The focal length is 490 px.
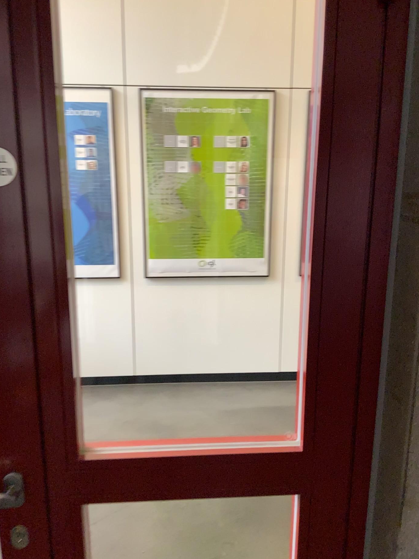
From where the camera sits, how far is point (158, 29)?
10.5 ft

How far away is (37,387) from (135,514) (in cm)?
171

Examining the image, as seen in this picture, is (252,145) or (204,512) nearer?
(204,512)

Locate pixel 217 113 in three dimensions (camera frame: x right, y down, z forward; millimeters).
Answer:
(57, -1137, 3316)

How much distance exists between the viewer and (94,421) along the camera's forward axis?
316 centimetres

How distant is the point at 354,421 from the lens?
896 millimetres

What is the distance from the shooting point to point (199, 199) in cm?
344

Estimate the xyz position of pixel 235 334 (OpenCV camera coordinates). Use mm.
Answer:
(203, 420, 3708)

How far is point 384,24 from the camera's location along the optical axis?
74 centimetres

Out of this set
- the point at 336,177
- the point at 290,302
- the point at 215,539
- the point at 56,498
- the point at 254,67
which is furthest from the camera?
the point at 290,302

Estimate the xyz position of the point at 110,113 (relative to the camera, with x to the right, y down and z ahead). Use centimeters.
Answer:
(-66, -112, 326)

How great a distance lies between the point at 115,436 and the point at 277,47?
2721mm

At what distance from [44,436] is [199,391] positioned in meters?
2.82

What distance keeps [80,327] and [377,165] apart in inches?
122

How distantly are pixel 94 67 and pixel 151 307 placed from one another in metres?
1.66

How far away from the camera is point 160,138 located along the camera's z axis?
3.36 m

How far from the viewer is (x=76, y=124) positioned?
10.8ft

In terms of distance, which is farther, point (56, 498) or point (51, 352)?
point (56, 498)

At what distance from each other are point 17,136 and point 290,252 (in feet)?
10.0

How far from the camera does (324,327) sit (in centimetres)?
84

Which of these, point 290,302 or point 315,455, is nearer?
point 315,455

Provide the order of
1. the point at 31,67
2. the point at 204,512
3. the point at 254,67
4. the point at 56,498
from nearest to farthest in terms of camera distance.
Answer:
the point at 31,67, the point at 56,498, the point at 204,512, the point at 254,67

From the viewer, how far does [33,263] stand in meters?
0.79
